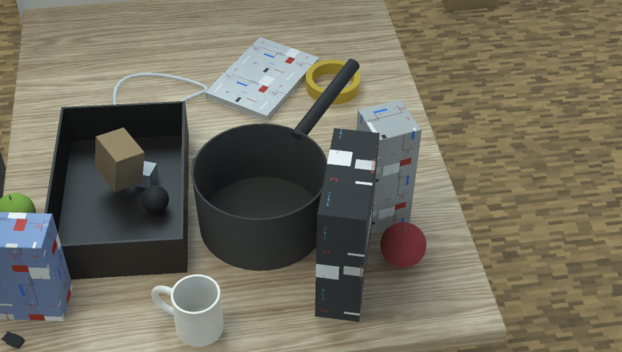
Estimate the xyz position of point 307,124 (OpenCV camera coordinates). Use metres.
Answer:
(-0.005, -0.079, 1.388)

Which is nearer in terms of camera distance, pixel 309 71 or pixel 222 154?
pixel 222 154

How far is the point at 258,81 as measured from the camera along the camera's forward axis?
1.620 meters

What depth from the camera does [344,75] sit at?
1439 mm

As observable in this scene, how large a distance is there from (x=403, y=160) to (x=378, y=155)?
0.155 feet

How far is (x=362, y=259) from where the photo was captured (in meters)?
1.174

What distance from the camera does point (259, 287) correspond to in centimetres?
131.3

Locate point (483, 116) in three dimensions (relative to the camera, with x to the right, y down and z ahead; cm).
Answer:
(51.9, -17.7, 272.3)

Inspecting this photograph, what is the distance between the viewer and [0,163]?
2052 mm

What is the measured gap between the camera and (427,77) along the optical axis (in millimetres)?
2853

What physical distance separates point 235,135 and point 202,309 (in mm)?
277

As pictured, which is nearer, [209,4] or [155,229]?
[155,229]

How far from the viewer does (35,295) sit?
1225 millimetres

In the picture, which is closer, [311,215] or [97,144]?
[311,215]

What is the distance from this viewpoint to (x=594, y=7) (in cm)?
313.3

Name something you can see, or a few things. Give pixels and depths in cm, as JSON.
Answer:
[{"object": "box", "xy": [119, 159], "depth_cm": 135.2}, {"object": "ball", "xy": [155, 199], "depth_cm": 137.9}]

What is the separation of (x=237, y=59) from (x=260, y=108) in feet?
0.479

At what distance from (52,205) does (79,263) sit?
0.111 metres
